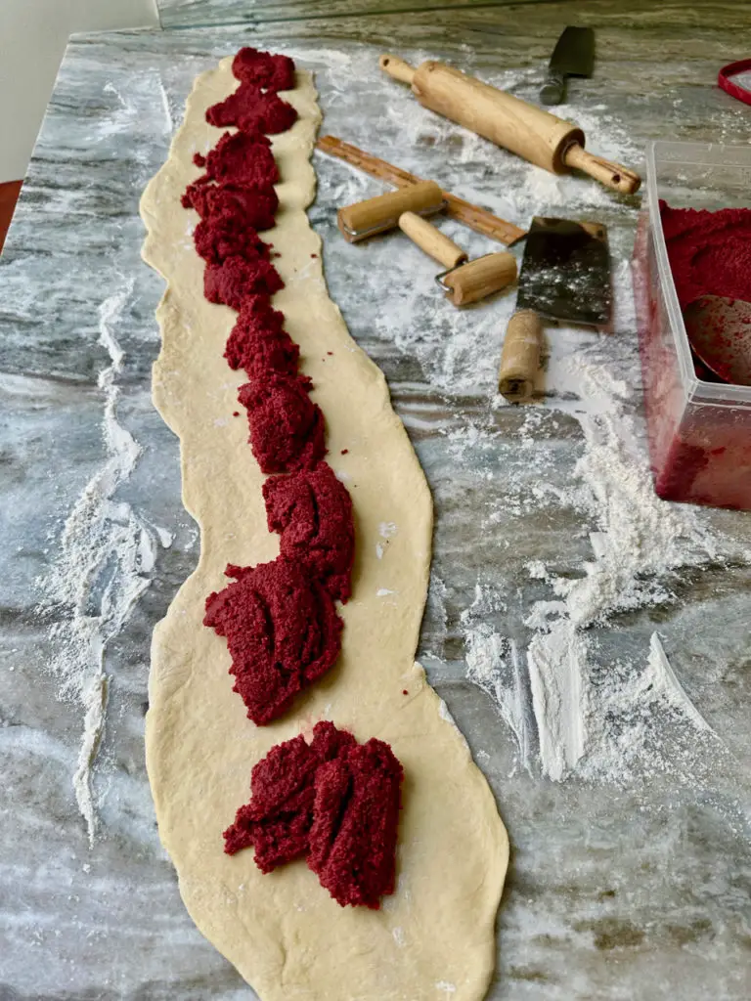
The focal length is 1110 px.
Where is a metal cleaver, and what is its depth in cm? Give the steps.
Pixel: (567, 272)
Opposite edges: (552, 218), (581, 323)
Span in pixels = √((581 − 552)² + (323 − 218)²) = 109 px
Real span ≈ 12.7 cm
Depth = focal length × real span ÷ span in pixels = 1110 × 12.7 ÷ 109 = 129.3 cm
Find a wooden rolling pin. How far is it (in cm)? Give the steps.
Pixel: (508, 121)
Opposite edges: (379, 59), (638, 188)
Span in pixels = √((638 − 379)² + (188 − 59)²) = 289 px
Real span ≈ 37.6 cm
Depth = focal length × real span ÷ span in pixels = 1110 × 37.6 ÷ 289 = 144.4 cm
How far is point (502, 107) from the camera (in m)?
1.441
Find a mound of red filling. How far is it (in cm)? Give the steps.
Pixel: (327, 813)
Opposite edges: (260, 761), (394, 867)
Span in pixels = √((394 − 260)² + (867 − 761)²) = 171 px
Real span ≈ 14.3 cm
Depth = focal length × real span ÷ span in pixels = 1110 × 14.3 ÷ 171 = 92.8 cm
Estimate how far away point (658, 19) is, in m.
1.727
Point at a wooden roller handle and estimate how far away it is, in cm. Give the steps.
Pixel: (387, 210)
Opposite edges: (339, 228), (441, 191)
Span in pixels = √((441 − 339)² + (228 − 191)²) = 109 px
Real span ≈ 13.3 cm
Depth = focal length × real span ÷ span in pixels = 1110 × 13.3 ÷ 109 = 135.4 cm
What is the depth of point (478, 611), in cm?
105.9
